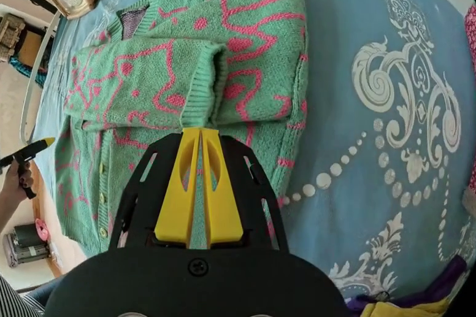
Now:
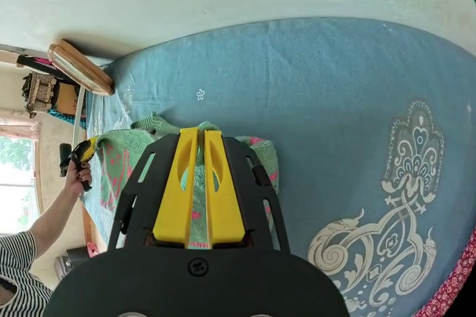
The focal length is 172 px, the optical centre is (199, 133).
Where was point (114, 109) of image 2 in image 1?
[92, 20]
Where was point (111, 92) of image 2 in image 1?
[93, 6]
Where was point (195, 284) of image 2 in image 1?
on the gripper
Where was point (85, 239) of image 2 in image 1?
[34, 215]
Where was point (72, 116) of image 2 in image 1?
[30, 69]
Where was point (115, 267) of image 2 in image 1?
on the gripper
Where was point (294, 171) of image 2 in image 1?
[315, 3]
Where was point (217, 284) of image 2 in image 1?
on the gripper
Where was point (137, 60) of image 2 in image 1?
out of view
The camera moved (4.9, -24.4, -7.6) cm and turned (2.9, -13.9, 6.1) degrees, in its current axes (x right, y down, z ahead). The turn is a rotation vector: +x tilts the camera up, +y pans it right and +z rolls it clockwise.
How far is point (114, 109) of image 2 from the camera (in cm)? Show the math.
Match in image 1: (92, 20)
Lens distortion: too large to triangulate
Depth by eye ~ 65.1 cm
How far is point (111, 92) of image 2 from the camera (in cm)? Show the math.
Match in image 1: (93, 6)
Lens distortion: too large to triangulate
Depth by eye ~ 66.0 cm
